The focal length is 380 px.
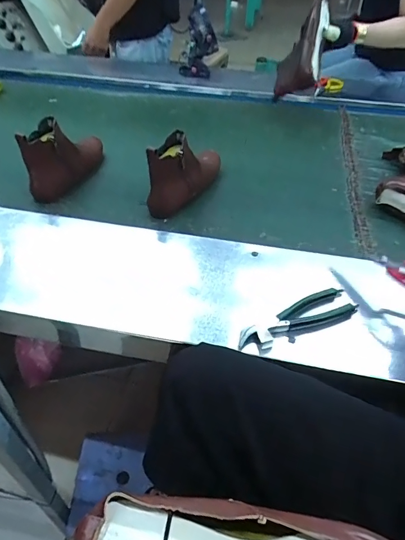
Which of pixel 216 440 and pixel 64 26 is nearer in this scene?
pixel 216 440

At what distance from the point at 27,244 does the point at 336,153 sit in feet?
2.631

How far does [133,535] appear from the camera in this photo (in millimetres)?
258

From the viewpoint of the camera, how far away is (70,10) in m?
1.807

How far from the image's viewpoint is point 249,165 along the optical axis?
1.048 metres

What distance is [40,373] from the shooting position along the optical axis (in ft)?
3.267

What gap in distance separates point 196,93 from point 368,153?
0.596 metres

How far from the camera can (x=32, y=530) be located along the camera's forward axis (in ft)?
3.281

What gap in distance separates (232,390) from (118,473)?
0.560 metres

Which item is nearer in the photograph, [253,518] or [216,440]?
[253,518]

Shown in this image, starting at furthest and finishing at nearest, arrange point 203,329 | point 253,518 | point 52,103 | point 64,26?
point 64,26 → point 52,103 → point 203,329 → point 253,518

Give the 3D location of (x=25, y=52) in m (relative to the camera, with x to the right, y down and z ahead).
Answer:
(-0.800, -0.983, 1.700)

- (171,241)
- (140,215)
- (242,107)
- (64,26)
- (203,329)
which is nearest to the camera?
(203,329)

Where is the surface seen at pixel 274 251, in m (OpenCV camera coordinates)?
(0.124, -0.033, 0.651)

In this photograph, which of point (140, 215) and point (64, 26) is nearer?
point (140, 215)

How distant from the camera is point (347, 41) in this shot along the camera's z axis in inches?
44.87

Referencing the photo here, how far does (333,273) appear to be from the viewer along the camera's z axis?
0.627m

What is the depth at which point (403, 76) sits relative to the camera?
1323 mm

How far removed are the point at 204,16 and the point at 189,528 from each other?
1371 millimetres

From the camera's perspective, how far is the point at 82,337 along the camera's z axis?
0.549 m

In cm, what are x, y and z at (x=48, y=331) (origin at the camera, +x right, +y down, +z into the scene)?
(-22.9, 9.2, 56.1)

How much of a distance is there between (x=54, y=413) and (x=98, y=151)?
0.776m

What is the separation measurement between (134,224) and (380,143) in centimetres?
71.4
